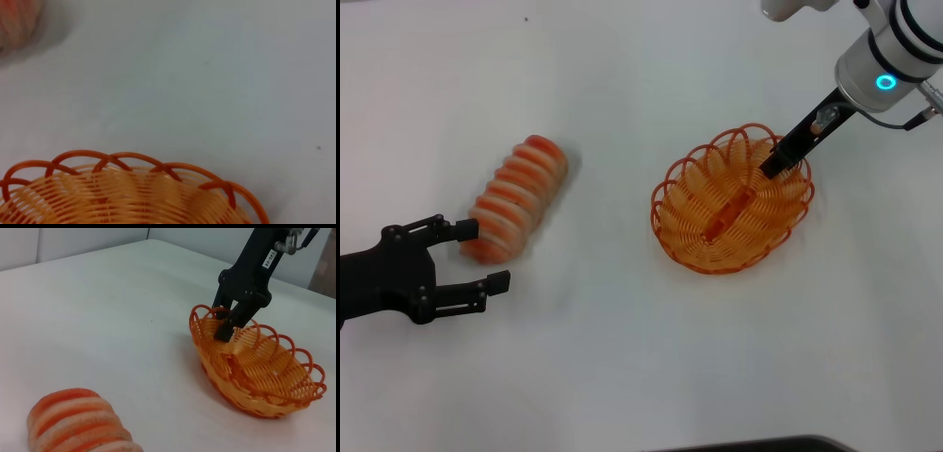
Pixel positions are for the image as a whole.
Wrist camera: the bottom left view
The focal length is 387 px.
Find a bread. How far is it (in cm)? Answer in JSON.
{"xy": [78, 423], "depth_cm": 24.1}
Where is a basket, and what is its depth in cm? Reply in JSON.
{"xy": [246, 393], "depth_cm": 34.4}
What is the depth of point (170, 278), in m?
0.662
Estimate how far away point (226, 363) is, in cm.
39.6
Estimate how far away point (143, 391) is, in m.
0.354
